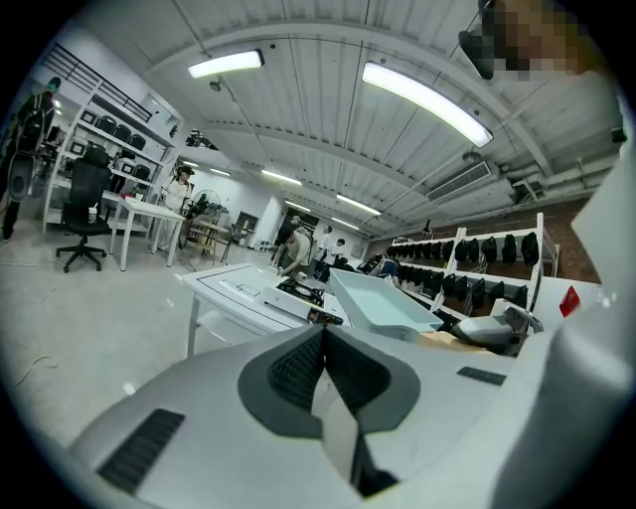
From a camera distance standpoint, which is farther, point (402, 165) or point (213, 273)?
point (402, 165)

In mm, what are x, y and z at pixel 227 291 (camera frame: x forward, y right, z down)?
(528, -368, 150)

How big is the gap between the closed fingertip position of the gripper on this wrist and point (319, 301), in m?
0.542

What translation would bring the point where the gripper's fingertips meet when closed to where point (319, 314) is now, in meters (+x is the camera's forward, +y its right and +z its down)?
(0.434, -0.011, 0.177)

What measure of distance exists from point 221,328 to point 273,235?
4574 millimetres

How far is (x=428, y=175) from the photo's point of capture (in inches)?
68.37

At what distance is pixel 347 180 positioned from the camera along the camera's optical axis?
3.421 m

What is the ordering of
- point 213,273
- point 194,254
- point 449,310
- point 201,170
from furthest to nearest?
point 201,170
point 194,254
point 449,310
point 213,273

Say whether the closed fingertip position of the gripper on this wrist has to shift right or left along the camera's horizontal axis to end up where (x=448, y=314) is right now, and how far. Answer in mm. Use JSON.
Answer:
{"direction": "right", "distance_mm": 1313}

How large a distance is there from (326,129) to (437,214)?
2.988 meters

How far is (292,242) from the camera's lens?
2.150 metres

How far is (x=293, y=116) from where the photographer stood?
192.6 cm

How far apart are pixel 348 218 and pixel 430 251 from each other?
3046 millimetres

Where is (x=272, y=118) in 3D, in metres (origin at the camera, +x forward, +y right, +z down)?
(2.068, -0.845, -2.406)

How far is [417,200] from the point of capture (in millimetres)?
2877

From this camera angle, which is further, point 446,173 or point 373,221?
point 373,221

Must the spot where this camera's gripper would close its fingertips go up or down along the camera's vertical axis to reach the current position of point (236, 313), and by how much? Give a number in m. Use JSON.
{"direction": "down", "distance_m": 0.149}

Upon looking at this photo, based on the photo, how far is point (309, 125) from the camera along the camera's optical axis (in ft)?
6.733

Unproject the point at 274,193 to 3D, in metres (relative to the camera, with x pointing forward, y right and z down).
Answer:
(4.487, -1.452, -1.934)

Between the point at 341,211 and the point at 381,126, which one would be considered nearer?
the point at 381,126

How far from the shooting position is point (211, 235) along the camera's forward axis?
289.5 centimetres

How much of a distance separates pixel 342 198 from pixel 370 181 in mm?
799

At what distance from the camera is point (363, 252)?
4832mm

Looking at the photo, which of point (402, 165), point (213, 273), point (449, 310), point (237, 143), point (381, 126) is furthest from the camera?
point (237, 143)

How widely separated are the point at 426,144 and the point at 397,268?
178.0cm

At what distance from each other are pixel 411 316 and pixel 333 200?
4.625 meters

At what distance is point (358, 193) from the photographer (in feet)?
12.642
